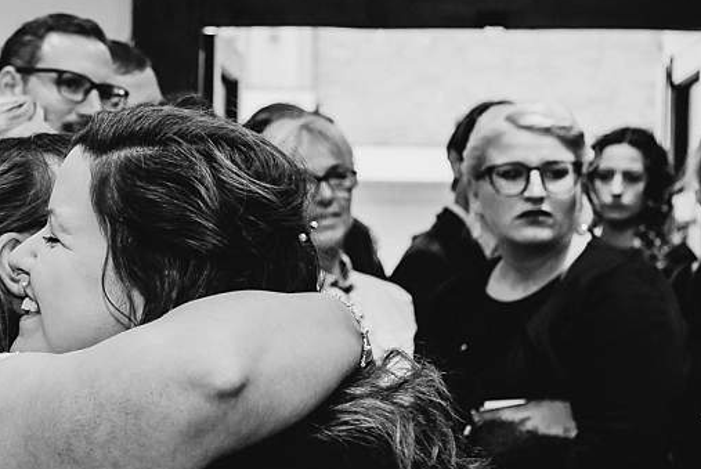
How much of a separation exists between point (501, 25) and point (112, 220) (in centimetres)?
597

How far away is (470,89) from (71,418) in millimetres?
9131

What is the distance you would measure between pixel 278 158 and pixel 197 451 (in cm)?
29

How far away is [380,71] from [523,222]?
725cm

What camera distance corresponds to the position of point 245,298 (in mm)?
1257

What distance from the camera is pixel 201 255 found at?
51.8 inches

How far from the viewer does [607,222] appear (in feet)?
14.7

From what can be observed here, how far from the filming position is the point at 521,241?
3.12 meters

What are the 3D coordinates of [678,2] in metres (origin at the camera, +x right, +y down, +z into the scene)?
(1.34, -0.95, 7.21)

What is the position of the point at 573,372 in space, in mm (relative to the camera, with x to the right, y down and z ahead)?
(379, 238, 2951)

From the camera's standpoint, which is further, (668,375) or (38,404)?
(668,375)

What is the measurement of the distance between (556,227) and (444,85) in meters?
7.12

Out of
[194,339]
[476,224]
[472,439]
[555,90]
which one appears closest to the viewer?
[194,339]

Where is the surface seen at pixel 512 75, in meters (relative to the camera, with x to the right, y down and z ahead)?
(0.95, -0.94, 10.27)

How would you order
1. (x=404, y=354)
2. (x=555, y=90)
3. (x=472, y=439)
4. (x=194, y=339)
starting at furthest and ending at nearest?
(x=555, y=90) > (x=472, y=439) > (x=404, y=354) > (x=194, y=339)

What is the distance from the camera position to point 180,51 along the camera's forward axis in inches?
280

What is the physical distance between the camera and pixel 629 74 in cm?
1008

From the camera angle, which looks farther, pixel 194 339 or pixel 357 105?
pixel 357 105

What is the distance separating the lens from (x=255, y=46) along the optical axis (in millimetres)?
9652

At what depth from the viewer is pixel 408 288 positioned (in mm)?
4251

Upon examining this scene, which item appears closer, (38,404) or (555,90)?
(38,404)

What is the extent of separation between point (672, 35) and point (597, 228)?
414 centimetres

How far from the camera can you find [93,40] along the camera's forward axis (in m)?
3.16
